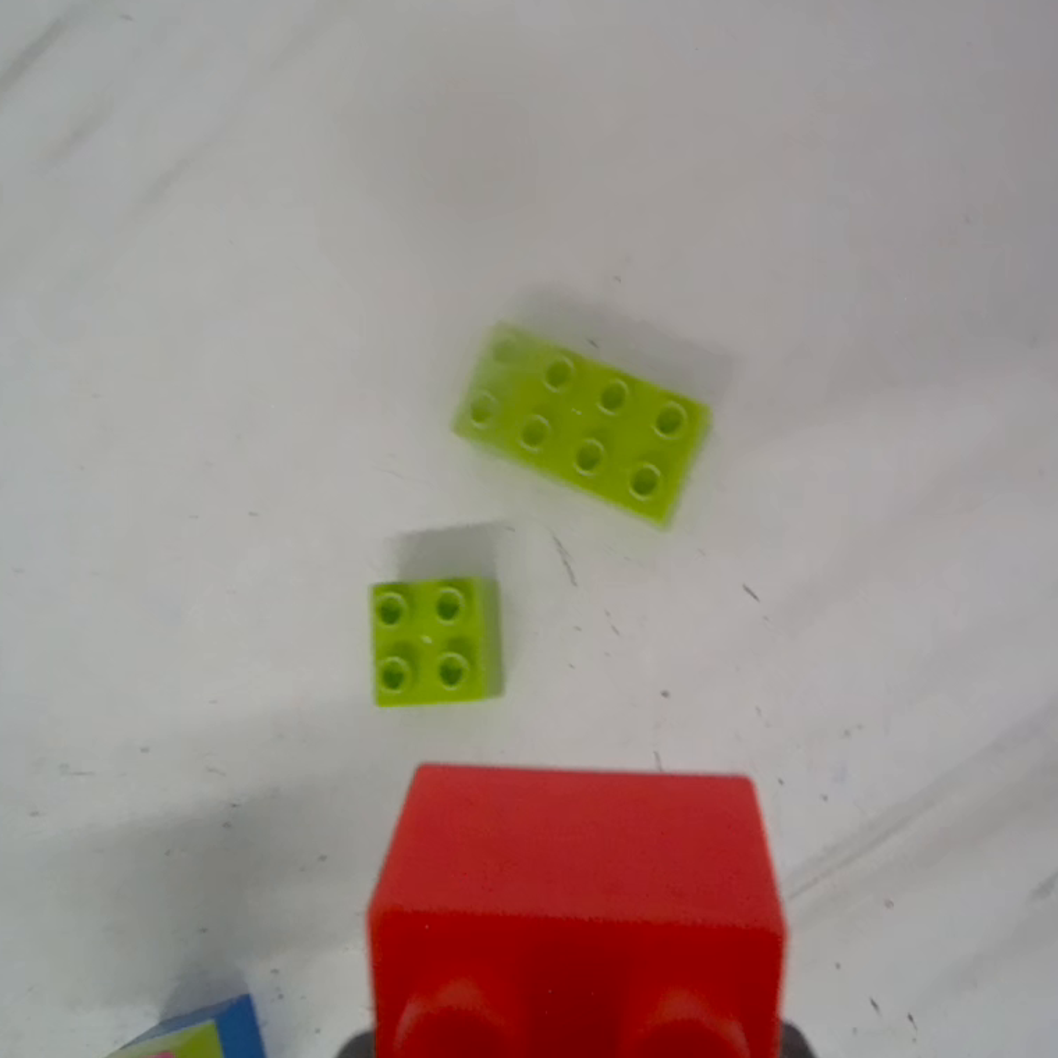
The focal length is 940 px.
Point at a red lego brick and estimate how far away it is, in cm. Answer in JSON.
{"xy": [581, 934], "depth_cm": 7.6}
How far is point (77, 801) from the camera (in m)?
0.290
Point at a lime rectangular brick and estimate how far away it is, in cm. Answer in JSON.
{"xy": [553, 412], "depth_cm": 25.3}
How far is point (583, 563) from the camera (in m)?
0.267
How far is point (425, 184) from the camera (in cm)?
28.9
